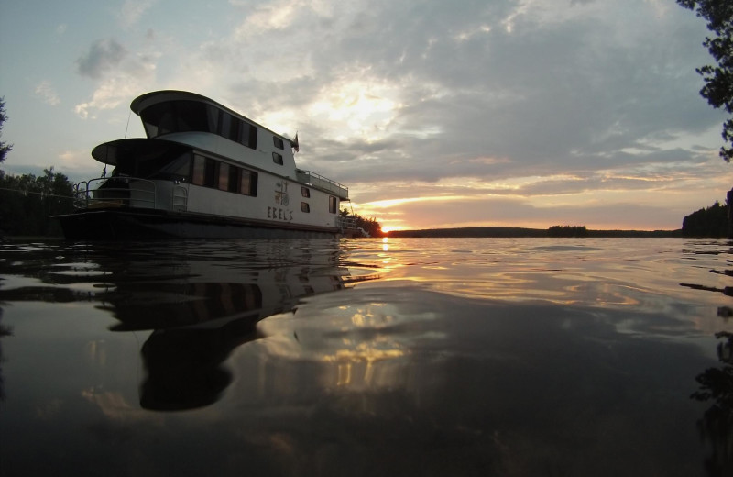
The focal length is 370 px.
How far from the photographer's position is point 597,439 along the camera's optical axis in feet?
2.19

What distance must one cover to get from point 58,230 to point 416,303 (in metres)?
66.2

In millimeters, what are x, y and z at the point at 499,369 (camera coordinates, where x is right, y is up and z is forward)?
(345, -338, 958)

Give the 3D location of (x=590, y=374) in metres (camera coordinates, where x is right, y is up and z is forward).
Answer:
(0.56, -0.34, 0.93)

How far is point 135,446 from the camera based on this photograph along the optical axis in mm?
633

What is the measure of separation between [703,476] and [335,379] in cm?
68

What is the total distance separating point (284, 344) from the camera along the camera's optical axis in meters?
1.15

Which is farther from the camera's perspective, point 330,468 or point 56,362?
point 56,362

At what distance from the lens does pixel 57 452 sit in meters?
0.61

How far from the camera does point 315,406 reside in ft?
2.51

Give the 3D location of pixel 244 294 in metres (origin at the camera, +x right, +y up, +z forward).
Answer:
(-0.67, -0.31, 2.03)

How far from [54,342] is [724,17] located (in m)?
20.8

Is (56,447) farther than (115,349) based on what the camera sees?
No

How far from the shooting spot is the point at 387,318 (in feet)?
4.95

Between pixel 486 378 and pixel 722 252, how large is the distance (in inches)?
333

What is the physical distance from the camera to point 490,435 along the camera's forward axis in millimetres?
667

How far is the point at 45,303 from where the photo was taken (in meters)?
1.79

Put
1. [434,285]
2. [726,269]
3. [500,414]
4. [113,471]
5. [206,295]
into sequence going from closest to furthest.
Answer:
[113,471] → [500,414] → [206,295] → [434,285] → [726,269]

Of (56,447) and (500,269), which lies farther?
(500,269)

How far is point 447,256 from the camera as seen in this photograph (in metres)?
5.98

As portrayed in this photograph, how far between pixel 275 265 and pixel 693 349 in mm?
3348

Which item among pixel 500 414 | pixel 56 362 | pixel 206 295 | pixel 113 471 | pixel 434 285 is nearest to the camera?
pixel 113 471

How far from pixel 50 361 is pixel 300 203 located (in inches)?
637
